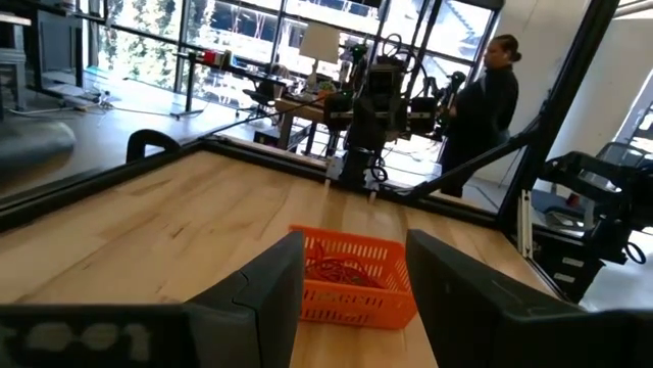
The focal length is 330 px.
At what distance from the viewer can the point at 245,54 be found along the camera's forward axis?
3868 millimetres

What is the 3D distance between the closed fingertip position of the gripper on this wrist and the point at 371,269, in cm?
34.5

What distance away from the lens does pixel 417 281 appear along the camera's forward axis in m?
0.10

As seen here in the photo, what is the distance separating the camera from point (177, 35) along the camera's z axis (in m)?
3.89

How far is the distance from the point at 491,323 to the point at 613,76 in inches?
192.58

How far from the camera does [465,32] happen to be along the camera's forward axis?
4.06 metres

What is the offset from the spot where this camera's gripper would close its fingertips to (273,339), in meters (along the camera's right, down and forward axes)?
(-0.021, 0.012, -0.043)

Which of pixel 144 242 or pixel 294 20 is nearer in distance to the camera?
pixel 144 242

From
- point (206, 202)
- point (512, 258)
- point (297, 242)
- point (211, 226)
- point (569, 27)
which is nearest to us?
point (297, 242)

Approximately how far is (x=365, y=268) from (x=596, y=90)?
458.3 centimetres

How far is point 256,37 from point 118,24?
1.68 metres

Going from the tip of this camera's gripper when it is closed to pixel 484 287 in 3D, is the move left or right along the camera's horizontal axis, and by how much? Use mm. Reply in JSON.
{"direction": "right", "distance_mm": 22}

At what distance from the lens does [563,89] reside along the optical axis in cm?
66.7

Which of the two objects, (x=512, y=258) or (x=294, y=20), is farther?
(x=294, y=20)

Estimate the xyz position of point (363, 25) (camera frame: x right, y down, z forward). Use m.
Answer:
(0.401, -1.853, 3.756)

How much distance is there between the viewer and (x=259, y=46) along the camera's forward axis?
12.552 feet

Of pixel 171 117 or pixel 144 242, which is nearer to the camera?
pixel 144 242

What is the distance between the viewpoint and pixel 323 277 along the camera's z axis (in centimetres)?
38.6

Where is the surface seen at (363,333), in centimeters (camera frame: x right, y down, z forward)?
(3.7, 15.3, 34.6)

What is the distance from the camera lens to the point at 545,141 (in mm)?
699

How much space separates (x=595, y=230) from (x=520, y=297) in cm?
92.7

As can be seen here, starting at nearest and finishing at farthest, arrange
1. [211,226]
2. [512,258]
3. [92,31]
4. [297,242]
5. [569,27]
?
[297,242], [211,226], [512,258], [569,27], [92,31]

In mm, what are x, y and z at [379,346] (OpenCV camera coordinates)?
(51, 161, 335)

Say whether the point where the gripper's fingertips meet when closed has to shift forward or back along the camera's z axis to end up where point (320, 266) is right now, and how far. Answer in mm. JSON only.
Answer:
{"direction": "forward", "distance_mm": 292}

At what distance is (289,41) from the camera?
378.6cm

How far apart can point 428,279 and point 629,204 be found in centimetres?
91.8

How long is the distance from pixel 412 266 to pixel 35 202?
1.546 feet
